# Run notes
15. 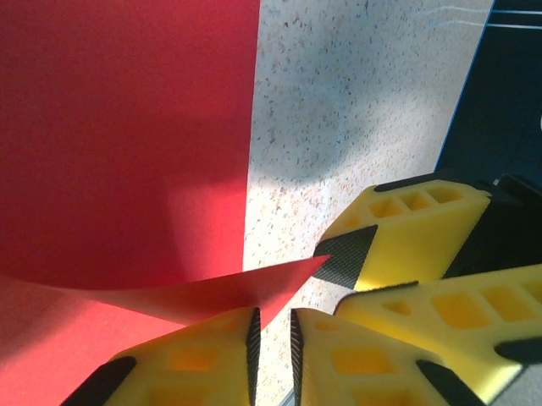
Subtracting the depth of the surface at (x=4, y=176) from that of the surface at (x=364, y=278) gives 2.3 inches.
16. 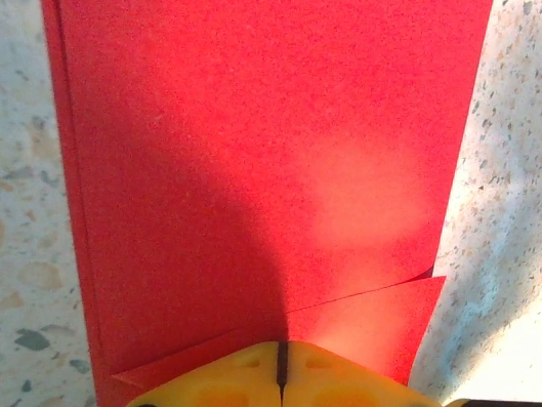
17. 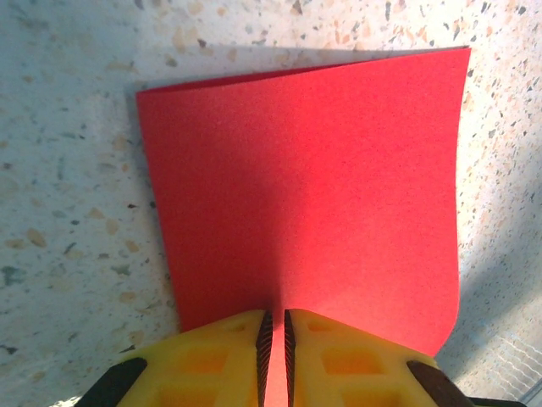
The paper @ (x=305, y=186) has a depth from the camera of 3.2 inches.
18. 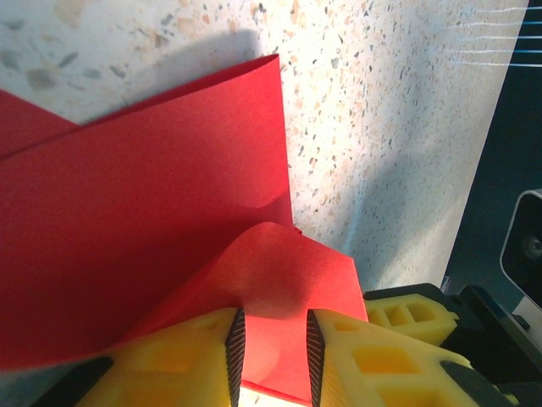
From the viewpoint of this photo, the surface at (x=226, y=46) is 2.8 inches away.
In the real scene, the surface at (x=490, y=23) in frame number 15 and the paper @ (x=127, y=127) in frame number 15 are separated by 23.4 inches, point to point.
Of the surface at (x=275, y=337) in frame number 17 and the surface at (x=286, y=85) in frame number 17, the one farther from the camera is the surface at (x=275, y=337) in frame number 17.
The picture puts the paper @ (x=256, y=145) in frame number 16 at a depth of 2.8 inches.
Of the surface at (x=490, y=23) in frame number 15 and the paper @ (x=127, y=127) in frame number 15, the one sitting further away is the surface at (x=490, y=23) in frame number 15.
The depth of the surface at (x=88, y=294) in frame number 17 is 2.5 inches.
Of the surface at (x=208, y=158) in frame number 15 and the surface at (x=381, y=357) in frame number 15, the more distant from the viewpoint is the surface at (x=208, y=158) in frame number 15.
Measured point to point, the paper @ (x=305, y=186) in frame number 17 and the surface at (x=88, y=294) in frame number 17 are 2.0 inches apart.
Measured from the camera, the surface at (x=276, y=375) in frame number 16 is 2.8 inches away.
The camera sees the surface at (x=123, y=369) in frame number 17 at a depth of 2.4 inches.
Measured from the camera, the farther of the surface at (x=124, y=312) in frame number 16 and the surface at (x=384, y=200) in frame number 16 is the surface at (x=384, y=200) in frame number 16.
